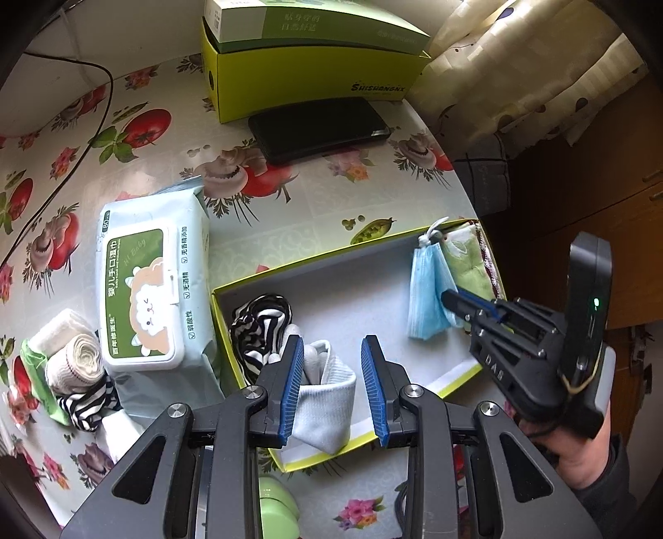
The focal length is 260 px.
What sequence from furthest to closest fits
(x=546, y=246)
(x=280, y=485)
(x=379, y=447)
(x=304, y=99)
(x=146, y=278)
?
(x=546, y=246) → (x=304, y=99) → (x=379, y=447) → (x=280, y=485) → (x=146, y=278)

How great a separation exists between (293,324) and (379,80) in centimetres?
31.8

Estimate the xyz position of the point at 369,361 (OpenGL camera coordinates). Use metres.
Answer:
(0.017, -0.036, -0.104)

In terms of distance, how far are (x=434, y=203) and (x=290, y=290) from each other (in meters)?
0.20

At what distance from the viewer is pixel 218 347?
163 millimetres

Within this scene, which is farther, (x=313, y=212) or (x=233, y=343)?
(x=313, y=212)

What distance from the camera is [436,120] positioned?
0.34 m

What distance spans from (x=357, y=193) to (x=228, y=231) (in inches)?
5.37

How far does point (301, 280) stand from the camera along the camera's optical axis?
220 millimetres

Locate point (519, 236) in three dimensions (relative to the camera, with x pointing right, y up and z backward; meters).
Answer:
(0.701, 0.153, -0.742)

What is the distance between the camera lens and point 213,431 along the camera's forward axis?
0.06 metres

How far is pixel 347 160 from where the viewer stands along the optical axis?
26.4 cm

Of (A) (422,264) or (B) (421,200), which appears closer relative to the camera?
(A) (422,264)

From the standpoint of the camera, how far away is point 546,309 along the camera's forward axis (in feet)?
0.57

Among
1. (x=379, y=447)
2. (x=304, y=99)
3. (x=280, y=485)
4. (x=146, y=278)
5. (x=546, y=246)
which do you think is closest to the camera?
(x=146, y=278)

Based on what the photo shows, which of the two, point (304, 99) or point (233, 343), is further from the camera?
point (304, 99)

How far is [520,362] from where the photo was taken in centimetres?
12.4

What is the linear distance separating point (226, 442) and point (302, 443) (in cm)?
17.1

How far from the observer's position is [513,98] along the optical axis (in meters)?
0.26

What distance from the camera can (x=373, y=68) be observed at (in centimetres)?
23.1

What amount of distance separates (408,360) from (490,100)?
42.9 cm

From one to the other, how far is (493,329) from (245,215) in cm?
23.0

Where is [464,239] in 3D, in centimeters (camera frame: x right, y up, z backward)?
(14.1, 4.1, -23.9)
